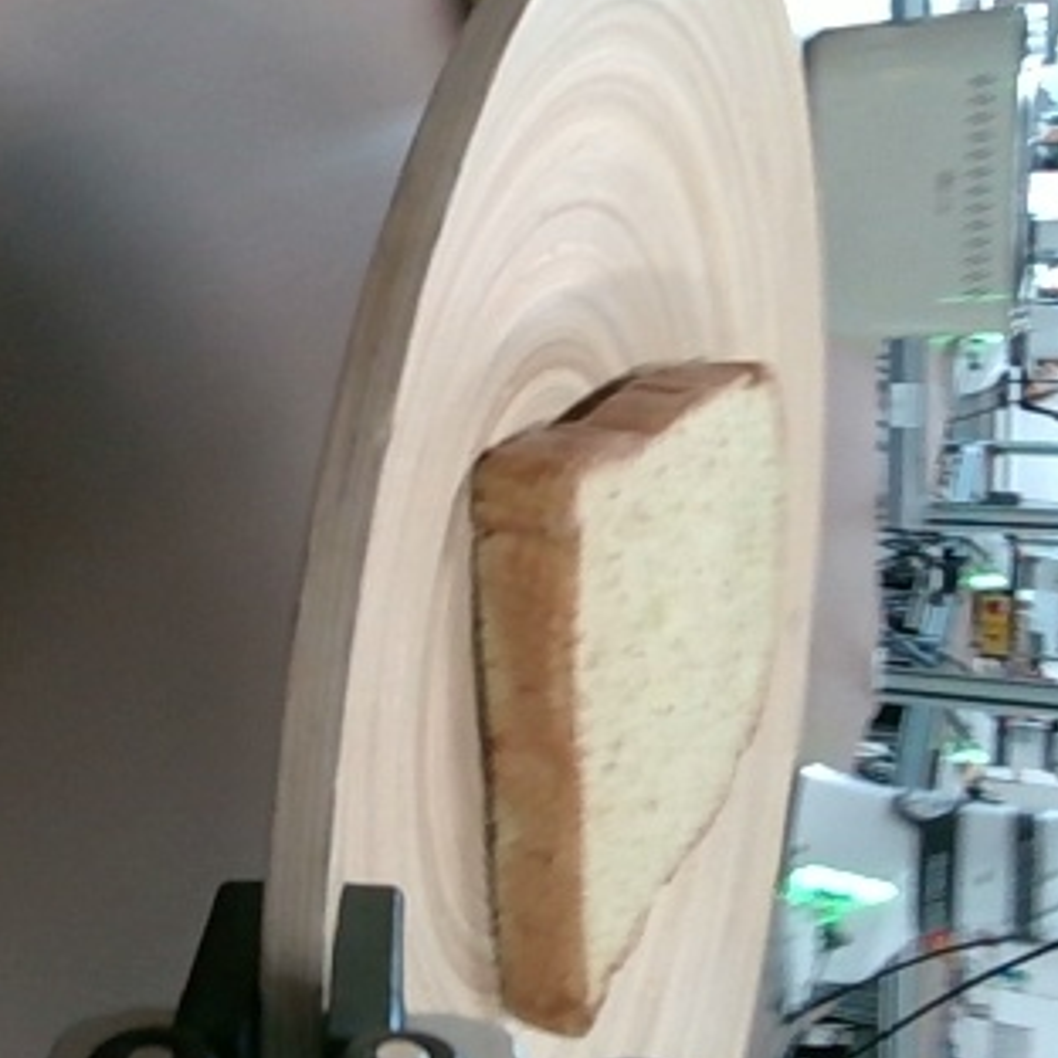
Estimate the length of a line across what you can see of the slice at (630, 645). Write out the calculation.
Real size ≈ 11.4 cm
Edge pixels: (624, 383), (638, 939)
Size in the image = √((638 − 624)² + (939 − 383)²) = 556 px
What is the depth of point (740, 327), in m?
0.313
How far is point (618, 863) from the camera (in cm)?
25.6
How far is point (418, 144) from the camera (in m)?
0.157
